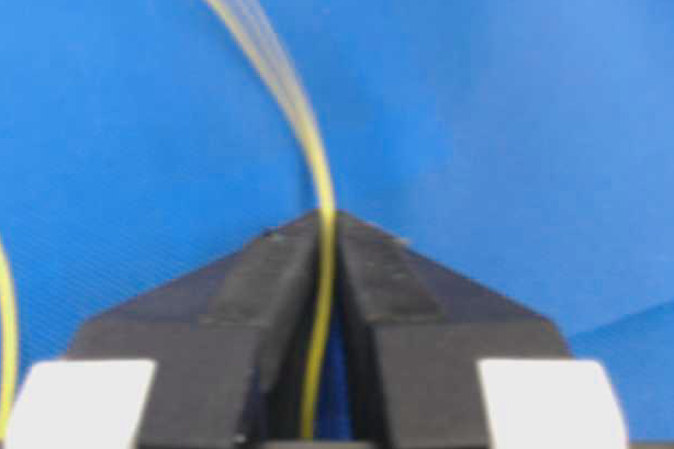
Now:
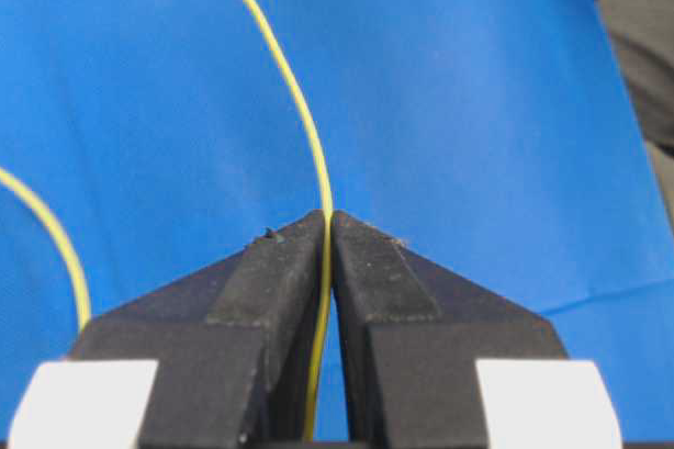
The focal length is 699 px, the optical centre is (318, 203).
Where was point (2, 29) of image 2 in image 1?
out of view
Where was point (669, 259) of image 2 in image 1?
out of view
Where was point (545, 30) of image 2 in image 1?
out of view
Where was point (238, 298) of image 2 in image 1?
on the gripper
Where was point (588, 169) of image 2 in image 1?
out of view
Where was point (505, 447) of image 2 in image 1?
on the gripper
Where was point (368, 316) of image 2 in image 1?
on the gripper
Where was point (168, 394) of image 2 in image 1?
on the gripper
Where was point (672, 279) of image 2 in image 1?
out of view
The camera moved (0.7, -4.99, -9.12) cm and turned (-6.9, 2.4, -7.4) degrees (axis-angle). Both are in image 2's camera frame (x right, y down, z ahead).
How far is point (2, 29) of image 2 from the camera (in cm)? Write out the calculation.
In image 1: out of view, so can't triangulate
Depth by eye ≈ 24.8 cm
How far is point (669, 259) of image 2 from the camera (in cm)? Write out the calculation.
In image 1: out of view, so can't triangulate
Depth by eye ≈ 29.1 cm
